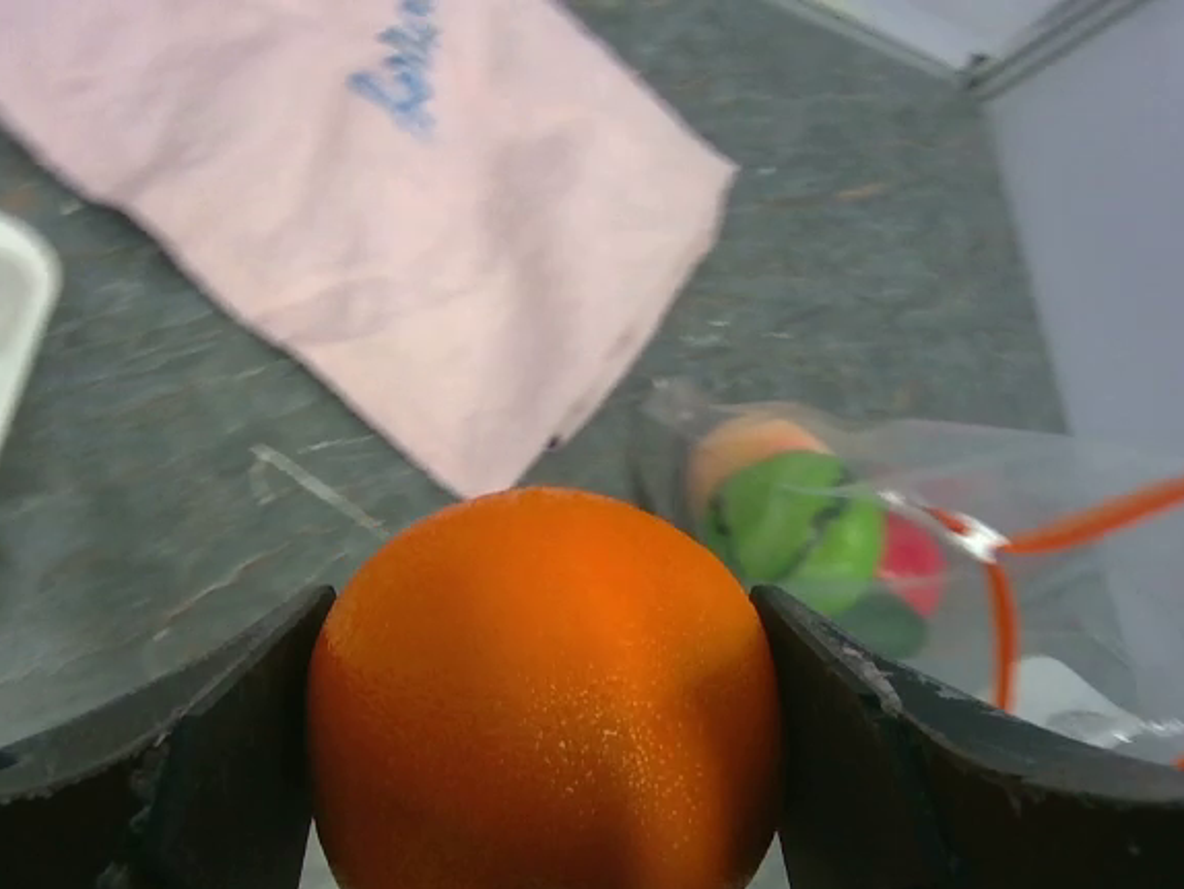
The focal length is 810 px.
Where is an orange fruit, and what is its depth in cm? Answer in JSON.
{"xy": [545, 722], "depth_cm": 9.7}
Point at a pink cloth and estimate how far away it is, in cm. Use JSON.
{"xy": [434, 194], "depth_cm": 40.6}
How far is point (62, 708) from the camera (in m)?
0.290
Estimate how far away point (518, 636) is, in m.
0.101
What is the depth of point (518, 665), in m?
0.099
